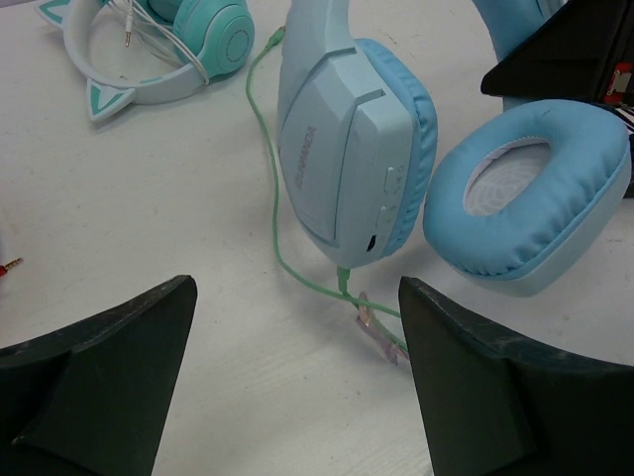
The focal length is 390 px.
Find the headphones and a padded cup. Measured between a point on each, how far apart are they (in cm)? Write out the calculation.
Headphones: pixel (358, 124), depth: about 18.4 cm
Padded cup: pixel (513, 250), depth: about 18.2 cm
Difference across the image: about 9.4 cm
Depth difference = 18.4 - 18.2 = 0.2 cm
Distance = sqrt(difference across the image^2 + depth difference^2) = sqrt(9.4^2 + 0.2^2) = 9.4 cm
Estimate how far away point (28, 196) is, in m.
0.351
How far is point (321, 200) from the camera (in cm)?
21.6
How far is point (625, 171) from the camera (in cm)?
18.0
